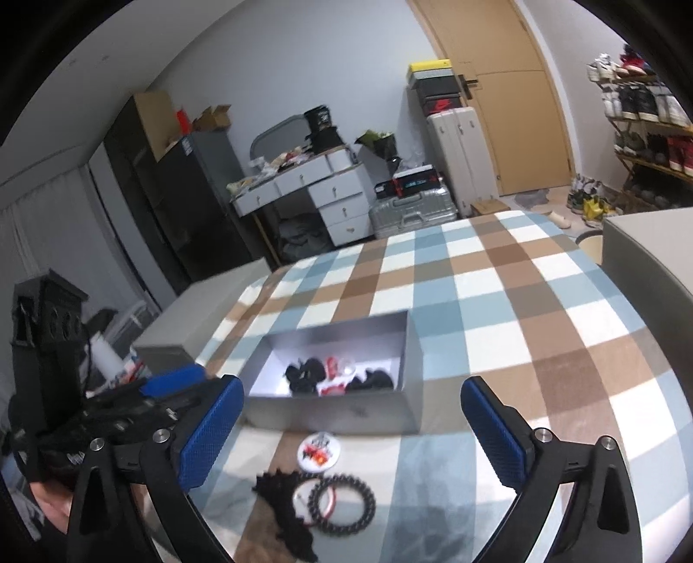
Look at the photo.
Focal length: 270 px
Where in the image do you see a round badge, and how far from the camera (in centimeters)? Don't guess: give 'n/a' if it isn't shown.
(319, 451), 21.6cm
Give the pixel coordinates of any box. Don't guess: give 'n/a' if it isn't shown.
(338, 415)
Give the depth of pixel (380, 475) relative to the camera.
about 18.3cm
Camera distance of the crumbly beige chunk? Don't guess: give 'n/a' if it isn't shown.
n/a
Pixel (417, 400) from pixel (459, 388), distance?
about 4.6cm
